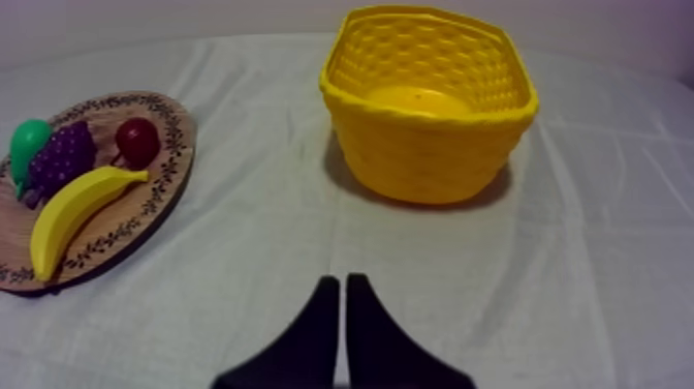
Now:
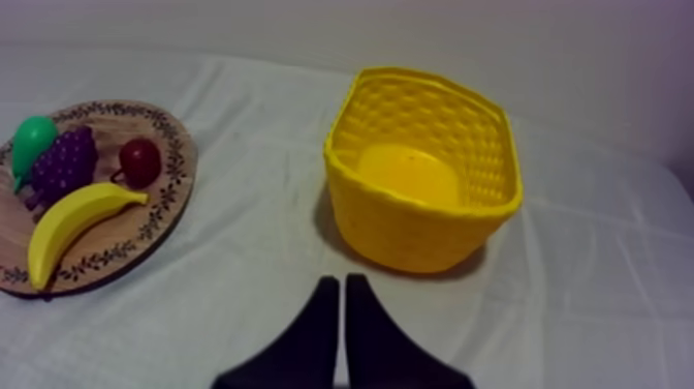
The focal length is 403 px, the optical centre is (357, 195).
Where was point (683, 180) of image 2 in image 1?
out of view
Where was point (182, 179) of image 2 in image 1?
[182, 151]
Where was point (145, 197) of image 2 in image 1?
[145, 174]
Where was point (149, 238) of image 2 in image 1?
[153, 212]
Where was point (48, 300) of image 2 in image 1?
[55, 293]
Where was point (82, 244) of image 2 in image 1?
[86, 232]
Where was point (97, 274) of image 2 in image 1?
[103, 257]
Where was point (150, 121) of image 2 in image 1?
[145, 106]
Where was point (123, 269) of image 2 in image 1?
[129, 247]
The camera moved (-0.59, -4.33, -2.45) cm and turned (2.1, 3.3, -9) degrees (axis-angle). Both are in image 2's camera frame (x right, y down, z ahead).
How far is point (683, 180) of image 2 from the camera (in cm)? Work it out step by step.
Same point in image 1: out of view, so can't triangulate
Depth by eye ~ 65.4 cm
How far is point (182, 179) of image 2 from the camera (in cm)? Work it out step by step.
Same point in image 1: (182, 151)
Lens distortion: too large to triangulate
Depth by eye ~ 39.8 cm
